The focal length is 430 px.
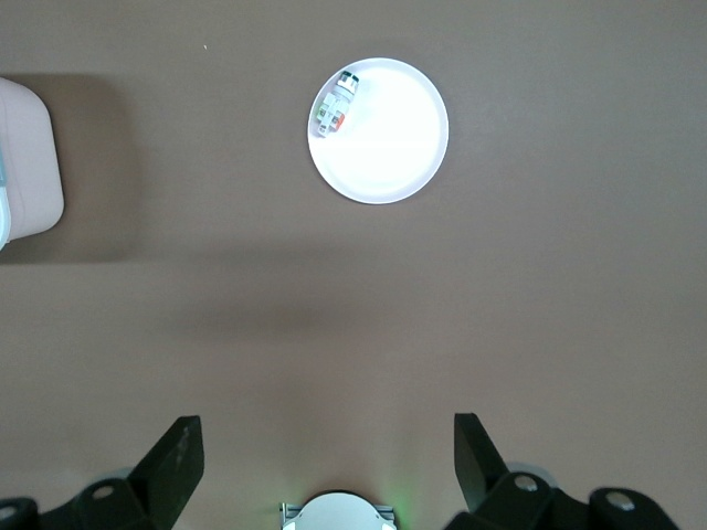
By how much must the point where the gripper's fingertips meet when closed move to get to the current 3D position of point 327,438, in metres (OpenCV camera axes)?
(-0.034, 0.213, 0.511)

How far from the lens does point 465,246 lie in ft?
1.994

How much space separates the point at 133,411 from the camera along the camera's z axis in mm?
672

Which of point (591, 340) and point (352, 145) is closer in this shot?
point (352, 145)

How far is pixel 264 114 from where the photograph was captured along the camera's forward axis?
57.7 cm

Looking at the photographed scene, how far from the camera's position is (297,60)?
56.2 cm

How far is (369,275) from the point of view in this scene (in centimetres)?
61.9

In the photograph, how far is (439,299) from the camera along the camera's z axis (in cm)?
62.4

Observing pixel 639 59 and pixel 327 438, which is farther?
pixel 327 438

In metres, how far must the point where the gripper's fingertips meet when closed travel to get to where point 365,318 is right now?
0.470

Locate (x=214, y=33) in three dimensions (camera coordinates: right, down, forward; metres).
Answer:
(-0.186, -0.307, 0.558)

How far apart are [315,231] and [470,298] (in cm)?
24.4

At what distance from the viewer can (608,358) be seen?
2.088ft

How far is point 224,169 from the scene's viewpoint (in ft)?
1.947

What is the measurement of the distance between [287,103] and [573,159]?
1.300ft

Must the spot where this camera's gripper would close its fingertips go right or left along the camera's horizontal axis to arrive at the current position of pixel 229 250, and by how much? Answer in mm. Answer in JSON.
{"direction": "left", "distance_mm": 172}

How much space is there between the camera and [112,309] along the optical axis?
639mm

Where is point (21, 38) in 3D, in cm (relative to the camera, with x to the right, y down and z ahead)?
(-44.4, -30.4, 56.4)

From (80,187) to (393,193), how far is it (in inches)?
17.53

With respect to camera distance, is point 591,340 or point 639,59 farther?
point 591,340

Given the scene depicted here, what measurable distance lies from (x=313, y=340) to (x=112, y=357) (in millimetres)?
314

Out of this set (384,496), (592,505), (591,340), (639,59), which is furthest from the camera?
(384,496)

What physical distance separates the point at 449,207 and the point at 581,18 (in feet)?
0.952

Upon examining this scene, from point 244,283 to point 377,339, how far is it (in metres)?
0.212

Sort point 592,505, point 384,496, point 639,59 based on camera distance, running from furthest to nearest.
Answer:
1. point 384,496
2. point 639,59
3. point 592,505

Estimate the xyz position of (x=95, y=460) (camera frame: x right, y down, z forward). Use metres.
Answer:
(-0.426, 0.318, 0.693)

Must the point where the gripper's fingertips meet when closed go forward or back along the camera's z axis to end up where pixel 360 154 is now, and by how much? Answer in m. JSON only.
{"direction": "forward", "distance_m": 0.418}
